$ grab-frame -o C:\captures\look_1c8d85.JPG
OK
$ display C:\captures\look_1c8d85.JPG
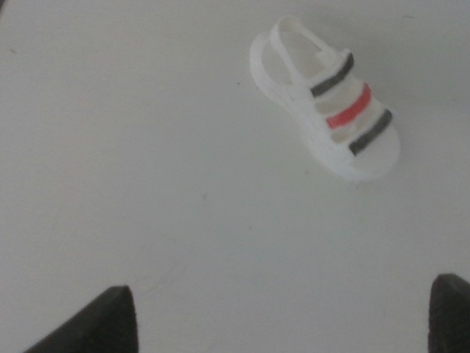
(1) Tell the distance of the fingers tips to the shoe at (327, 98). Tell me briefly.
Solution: I'd put it at 8.4 inches.
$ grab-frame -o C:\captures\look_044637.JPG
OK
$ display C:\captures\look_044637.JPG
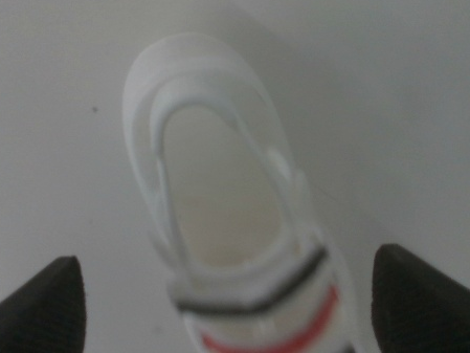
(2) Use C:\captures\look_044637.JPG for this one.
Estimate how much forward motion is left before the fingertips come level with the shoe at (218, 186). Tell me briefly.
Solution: Something like 1.9 inches.
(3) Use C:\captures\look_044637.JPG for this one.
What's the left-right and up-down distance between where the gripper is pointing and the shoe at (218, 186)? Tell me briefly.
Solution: I'd say 0.2 inches to the left and 0.2 inches up.
